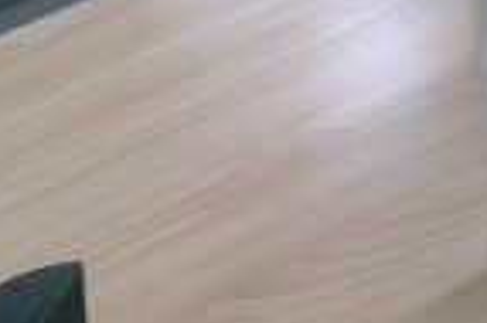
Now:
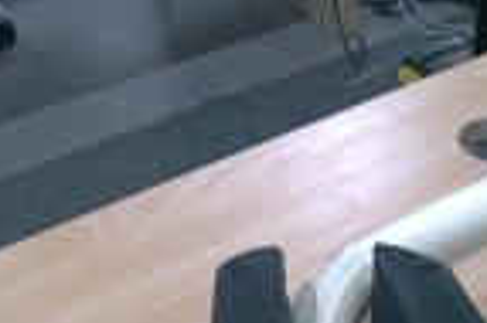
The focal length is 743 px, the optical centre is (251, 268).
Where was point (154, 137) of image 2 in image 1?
hidden
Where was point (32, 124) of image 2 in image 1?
[53, 0]
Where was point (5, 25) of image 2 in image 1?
out of view
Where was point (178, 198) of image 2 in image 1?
out of view
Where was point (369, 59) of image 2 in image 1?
out of view
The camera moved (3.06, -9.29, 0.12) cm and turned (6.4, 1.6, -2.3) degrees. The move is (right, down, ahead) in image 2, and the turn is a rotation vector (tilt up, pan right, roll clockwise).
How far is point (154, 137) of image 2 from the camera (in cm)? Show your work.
Same point in image 1: hidden, so can't triangulate
Depth ≈ 150.6 cm
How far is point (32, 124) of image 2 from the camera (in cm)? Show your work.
Same point in image 1: (53, 0)
Lens distortion: small
Without the rotation = (53, 0) rotated by (-6.4, -1.6, 2.3) degrees = (47, 81)
Disparity in y = 81 - 124 = -43 px
Pixels from centre = 81 - 268 = -187 px
Depth = (focal length × move down - pixels from centre × move ahead) / disparity = (743 × (-9.29) - (-187) × 0.12) / (-43) = (-6902.47 - (-22.44)) / (-43) = -6880.03 / (-43) = 160.0 cm
